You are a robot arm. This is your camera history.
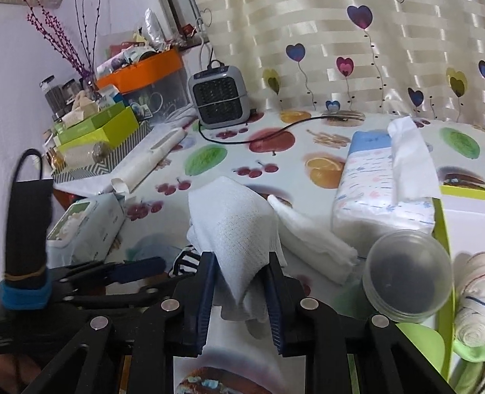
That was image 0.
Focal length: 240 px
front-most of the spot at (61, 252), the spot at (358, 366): The spot at (358, 366)
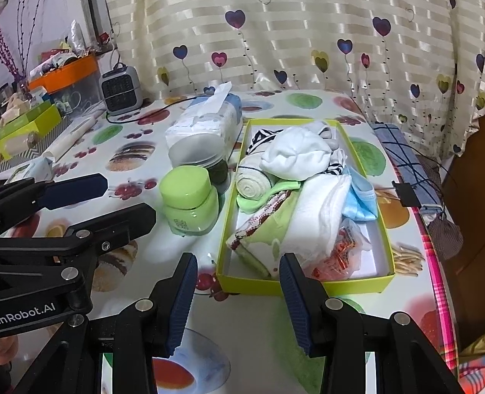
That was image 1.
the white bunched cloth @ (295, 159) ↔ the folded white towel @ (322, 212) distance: 5.0 centimetres
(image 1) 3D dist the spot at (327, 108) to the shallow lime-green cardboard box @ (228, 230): 39.1 centimetres
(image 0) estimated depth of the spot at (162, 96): 68.0 centimetres
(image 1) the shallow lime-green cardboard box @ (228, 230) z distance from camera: 22.0 centimetres
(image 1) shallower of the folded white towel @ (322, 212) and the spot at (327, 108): The folded white towel @ (322, 212)
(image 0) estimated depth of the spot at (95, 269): 17.4 centimetres
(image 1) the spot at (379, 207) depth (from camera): 25.6 centimetres
